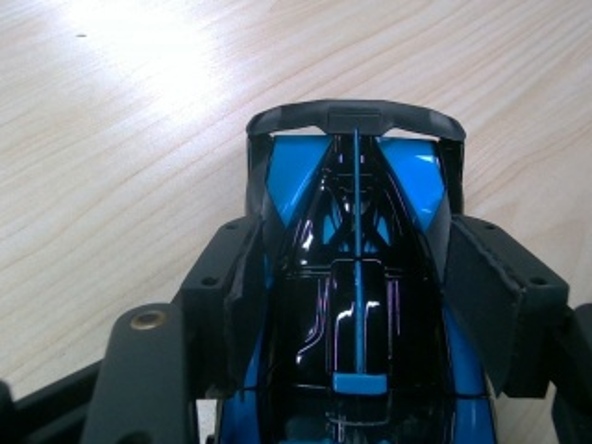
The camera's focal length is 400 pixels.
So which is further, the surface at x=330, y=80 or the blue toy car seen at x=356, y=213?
The surface at x=330, y=80.
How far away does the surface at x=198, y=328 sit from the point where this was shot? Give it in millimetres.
70mm.
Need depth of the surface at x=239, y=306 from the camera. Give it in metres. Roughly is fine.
0.07m.
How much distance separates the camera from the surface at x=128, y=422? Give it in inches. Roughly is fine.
2in.
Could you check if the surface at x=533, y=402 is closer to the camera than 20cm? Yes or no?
Yes.
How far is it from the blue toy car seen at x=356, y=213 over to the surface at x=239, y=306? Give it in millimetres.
39mm.
